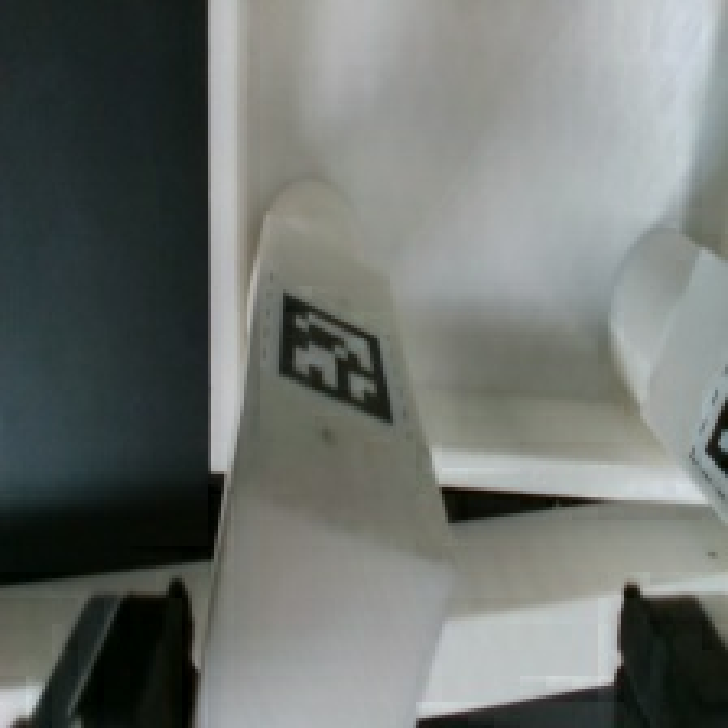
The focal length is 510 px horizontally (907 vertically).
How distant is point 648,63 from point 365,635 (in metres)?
0.139

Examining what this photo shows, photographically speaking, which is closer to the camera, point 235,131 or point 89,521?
point 235,131

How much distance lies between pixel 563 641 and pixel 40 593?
170 mm

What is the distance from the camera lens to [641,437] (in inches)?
6.54

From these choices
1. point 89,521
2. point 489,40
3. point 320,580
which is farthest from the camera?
point 89,521

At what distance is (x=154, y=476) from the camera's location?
16.8 centimetres

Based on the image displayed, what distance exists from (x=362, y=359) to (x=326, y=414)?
1.8 cm

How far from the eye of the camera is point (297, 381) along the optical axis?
8.2 centimetres

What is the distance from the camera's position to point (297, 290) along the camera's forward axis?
102 mm

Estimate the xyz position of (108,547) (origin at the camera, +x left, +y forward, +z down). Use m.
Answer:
(0.087, 0.172, 0.035)

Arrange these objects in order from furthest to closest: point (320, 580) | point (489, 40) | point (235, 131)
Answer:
1. point (489, 40)
2. point (235, 131)
3. point (320, 580)

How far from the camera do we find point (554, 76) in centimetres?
15.2

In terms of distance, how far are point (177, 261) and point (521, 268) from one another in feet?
0.350

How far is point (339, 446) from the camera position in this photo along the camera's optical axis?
0.248ft

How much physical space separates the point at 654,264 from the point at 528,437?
0.161ft

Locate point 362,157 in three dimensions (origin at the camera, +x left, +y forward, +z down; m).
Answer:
(0.002, 0.151, -0.033)

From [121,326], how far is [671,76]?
172 millimetres

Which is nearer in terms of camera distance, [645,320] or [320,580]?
[320,580]

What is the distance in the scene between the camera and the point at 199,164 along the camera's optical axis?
0.150 m

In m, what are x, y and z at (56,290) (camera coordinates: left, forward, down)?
(0.093, 0.153, -0.011)

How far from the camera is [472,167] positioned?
15.5 cm

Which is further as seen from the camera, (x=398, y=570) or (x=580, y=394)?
(x=580, y=394)

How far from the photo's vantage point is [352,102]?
14.7 cm
